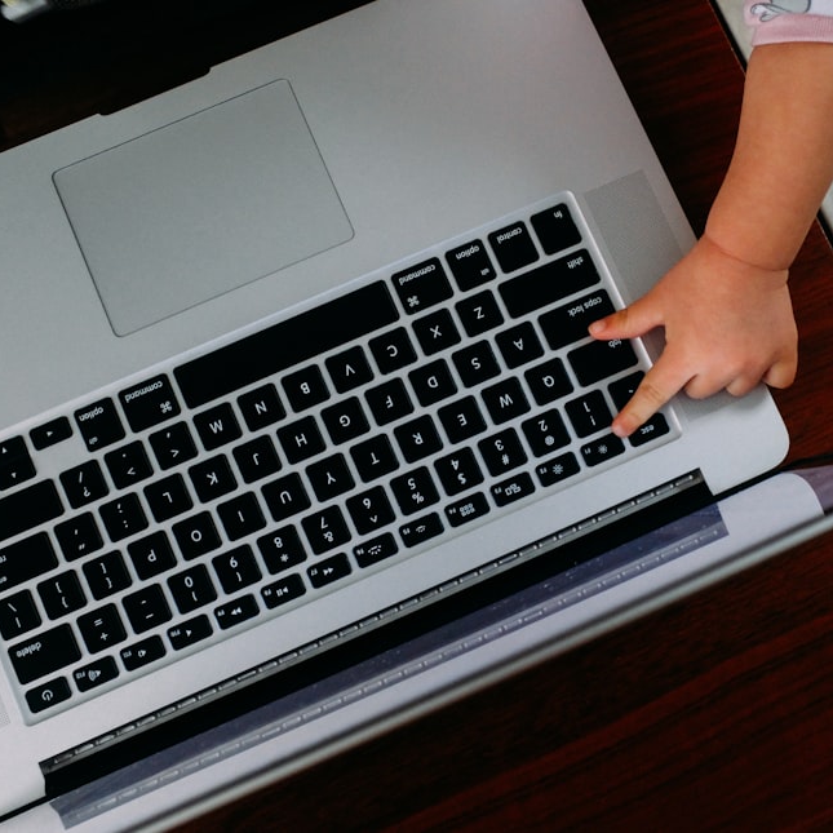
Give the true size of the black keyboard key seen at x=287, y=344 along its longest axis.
92 mm
